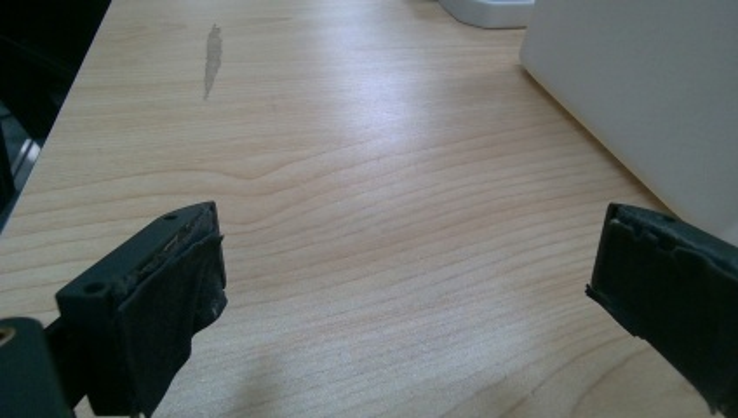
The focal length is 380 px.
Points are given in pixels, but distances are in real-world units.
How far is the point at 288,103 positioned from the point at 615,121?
0.161 m

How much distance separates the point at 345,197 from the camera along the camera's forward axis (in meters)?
0.158

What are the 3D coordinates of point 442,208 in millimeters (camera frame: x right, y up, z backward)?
(31, 1, -157)

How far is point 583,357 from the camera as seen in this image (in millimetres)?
118

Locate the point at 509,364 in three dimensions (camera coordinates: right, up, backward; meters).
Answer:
(0.043, -0.048, -0.116)

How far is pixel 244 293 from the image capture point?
12.6 centimetres

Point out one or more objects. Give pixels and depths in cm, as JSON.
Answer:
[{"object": "bin wall", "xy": [644, 96], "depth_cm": 16.0}, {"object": "dark scuff", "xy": [213, 56], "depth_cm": 22.8}]

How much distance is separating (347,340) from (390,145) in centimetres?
9.8

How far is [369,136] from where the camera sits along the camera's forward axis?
0.609 ft

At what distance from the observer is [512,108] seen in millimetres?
211

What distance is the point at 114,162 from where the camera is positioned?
0.163m

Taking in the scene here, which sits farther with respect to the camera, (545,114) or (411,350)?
(545,114)

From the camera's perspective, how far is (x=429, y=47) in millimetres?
254

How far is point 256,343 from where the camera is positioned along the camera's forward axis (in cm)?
11.5

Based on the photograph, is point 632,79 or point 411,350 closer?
point 411,350

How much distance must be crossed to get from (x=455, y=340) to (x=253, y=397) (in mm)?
62

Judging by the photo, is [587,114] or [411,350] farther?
[587,114]
